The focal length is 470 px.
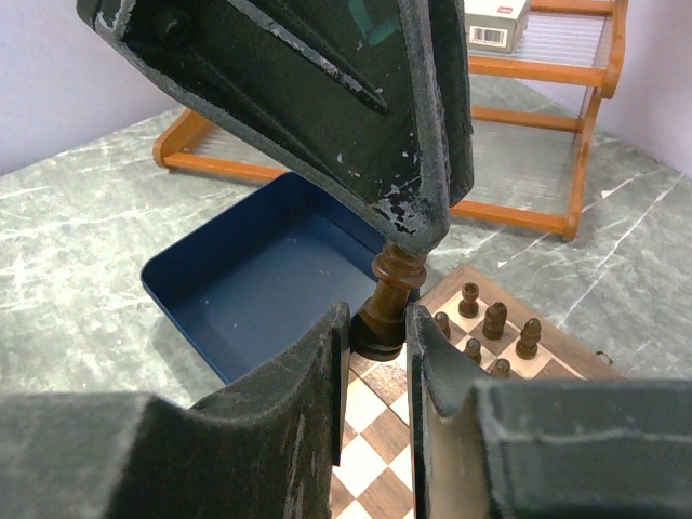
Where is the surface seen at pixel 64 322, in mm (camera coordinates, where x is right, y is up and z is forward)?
(-270, -61, 484)

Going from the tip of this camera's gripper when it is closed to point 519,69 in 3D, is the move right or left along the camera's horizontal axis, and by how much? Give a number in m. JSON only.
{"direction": "right", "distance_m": 0.133}

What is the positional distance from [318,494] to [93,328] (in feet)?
1.464

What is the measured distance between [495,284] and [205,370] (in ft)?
0.869

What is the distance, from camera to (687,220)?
1.463 ft

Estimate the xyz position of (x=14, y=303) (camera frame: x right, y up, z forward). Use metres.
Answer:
(-0.332, -0.044, 0.510)

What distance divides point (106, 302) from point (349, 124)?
0.461 m

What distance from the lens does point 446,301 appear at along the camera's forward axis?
0.402 m

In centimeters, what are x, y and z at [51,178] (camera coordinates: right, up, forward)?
(-37.5, 10.3, 64.2)

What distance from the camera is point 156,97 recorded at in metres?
0.704

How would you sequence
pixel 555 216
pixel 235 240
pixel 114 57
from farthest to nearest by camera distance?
pixel 114 57, pixel 235 240, pixel 555 216

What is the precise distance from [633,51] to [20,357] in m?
0.698

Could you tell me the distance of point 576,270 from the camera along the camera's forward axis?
0.428 meters

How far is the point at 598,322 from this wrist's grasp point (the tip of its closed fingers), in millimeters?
323

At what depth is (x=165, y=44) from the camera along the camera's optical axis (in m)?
0.101

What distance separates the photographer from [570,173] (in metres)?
0.510

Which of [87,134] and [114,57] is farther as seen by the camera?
[87,134]

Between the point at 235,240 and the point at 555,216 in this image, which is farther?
the point at 235,240

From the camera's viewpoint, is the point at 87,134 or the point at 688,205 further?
the point at 87,134

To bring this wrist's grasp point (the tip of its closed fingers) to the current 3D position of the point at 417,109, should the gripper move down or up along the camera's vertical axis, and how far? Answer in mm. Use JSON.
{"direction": "up", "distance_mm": 49}

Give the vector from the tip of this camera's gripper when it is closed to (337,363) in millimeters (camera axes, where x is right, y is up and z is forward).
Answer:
(-13, -9, -27)

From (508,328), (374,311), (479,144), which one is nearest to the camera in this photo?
(374,311)

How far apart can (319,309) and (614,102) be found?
1.404ft

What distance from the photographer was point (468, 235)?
0.478m

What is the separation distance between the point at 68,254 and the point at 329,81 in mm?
535

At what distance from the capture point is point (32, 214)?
0.599m

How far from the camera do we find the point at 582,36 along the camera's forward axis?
0.433 metres
